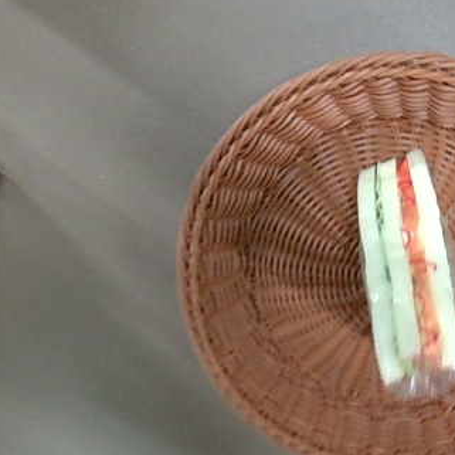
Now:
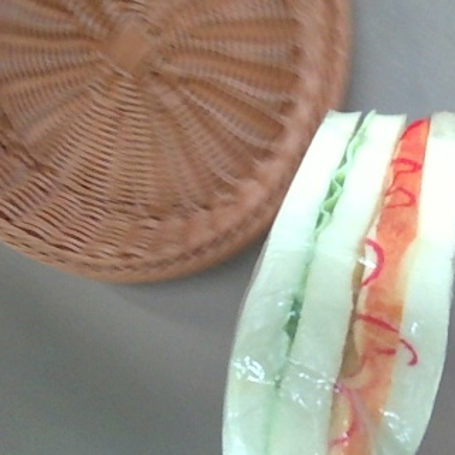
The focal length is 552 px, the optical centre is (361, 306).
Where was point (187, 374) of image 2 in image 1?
out of view
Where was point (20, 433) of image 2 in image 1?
out of view
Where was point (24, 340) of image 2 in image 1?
out of view
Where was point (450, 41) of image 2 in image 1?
out of view
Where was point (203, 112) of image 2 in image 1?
hidden
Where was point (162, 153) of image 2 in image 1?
hidden
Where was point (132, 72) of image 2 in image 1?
hidden
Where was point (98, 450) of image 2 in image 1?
out of view
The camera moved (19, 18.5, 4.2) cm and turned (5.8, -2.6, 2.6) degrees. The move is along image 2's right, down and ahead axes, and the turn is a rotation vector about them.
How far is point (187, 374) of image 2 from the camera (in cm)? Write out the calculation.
In image 1: out of view, so can't triangulate
Depth by eye ≈ 42.3 cm
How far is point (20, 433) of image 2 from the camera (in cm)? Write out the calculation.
In image 1: out of view, so can't triangulate
Depth by eye ≈ 45.0 cm
